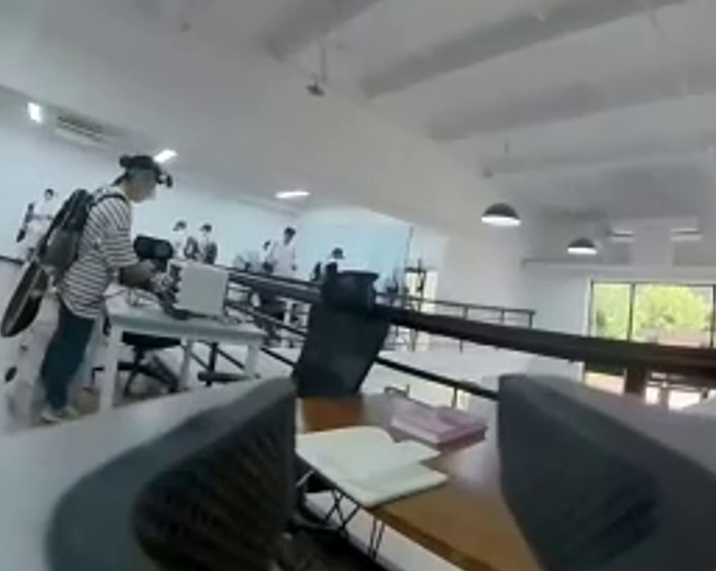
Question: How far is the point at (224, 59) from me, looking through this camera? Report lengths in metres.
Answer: 4.11 m

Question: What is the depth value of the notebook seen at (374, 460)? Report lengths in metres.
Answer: 0.81 m

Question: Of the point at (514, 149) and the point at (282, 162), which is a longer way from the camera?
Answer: The point at (514, 149)

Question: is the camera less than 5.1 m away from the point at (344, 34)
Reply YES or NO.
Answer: YES

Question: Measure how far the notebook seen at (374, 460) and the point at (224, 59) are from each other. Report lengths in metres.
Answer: 4.58 m

